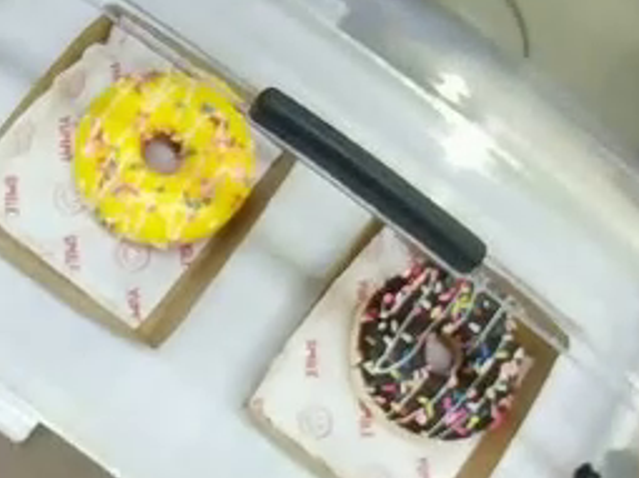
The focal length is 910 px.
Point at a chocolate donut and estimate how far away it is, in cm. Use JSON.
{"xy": [437, 356], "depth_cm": 46.1}
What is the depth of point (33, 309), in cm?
46.6
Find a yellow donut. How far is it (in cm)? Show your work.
Location: (166, 156)
Opposite edges: (76, 160), (254, 160)
Span in the image = 254 − 76 = 178 px
Real span ≈ 9.1 cm
Distance = focal length × real span / span in the image = 910 × 9.1 / 178 = 46.5 cm
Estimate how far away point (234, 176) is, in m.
0.457
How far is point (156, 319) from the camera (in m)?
0.472
